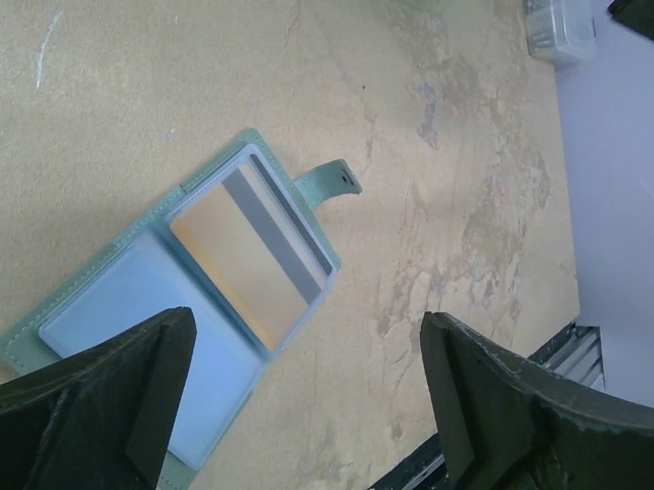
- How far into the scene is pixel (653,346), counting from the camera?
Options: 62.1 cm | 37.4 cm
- 62.1 cm
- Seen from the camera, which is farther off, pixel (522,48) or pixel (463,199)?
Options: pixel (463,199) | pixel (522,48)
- pixel (522,48)
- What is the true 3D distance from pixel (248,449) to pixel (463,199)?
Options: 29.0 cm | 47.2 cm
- 29.0 cm
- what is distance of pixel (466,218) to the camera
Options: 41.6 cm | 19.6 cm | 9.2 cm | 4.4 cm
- 41.6 cm
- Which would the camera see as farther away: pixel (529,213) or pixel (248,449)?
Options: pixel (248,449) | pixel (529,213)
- pixel (529,213)
